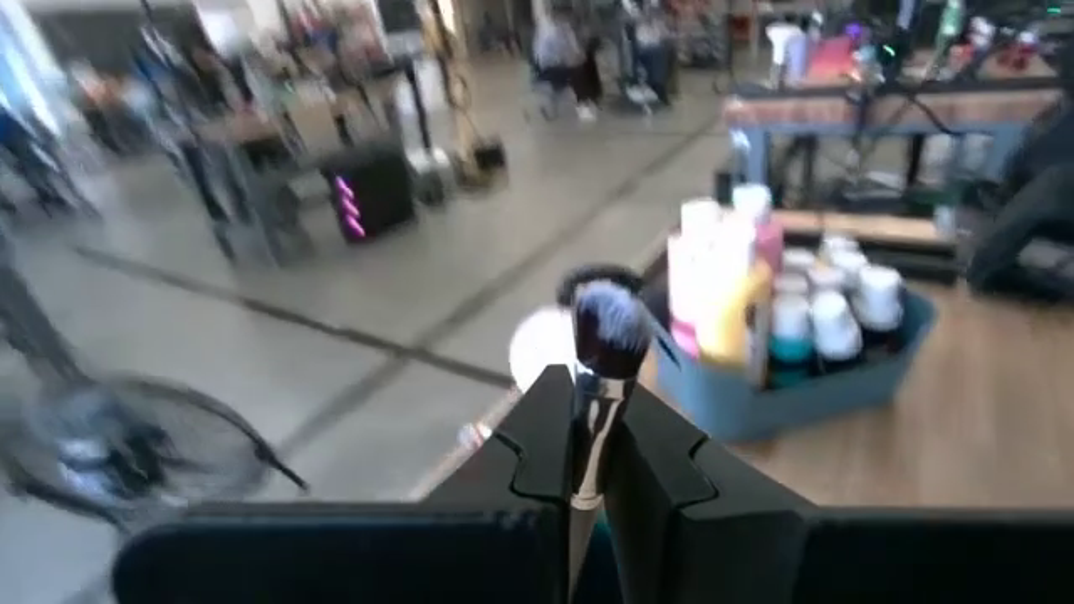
Q: To set a cup down as far from the grey-blue bin at [740, 413] as possible, which side of the image should it go on, right or left?
1: right
2: left
A: 2: left
Q: Would you be wrong to say the pink bottle at [750, 198] is in neither the centre nor the right of the picture?
1: no
2: yes
A: 2: yes
Q: Measured horizontally, which side edge of the photo is a shorter distance from the grey-blue bin at [740, 413]: right or left?
1: left
2: right
A: 2: right
